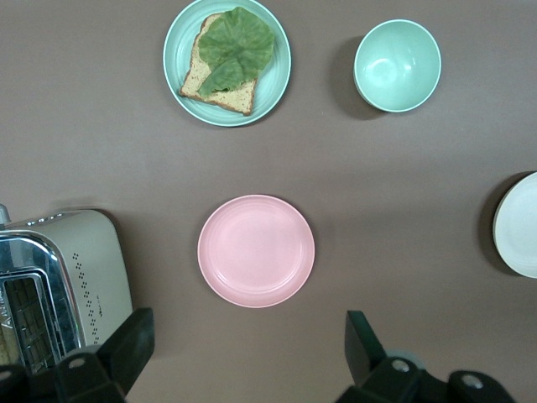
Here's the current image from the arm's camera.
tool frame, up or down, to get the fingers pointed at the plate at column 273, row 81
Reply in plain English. In the end effector's frame, the vertical direction toward the plate at column 273, row 81 is up.
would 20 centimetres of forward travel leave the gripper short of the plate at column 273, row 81 yes
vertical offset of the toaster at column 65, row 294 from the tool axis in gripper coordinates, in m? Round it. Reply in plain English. The gripper's vertical error to the toaster at column 65, row 294, expressed in its own frame, is 0.07 metres down.
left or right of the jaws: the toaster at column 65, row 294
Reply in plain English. The toaster at column 65, row 294 is positioned to the gripper's left.
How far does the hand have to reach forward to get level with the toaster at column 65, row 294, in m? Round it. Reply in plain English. Along the tool axis, the toaster at column 65, row 294 sits beyond the tool tip by 0.22 metres.
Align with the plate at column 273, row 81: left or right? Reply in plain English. For alignment with the plate at column 273, row 81, the direction of travel is right.
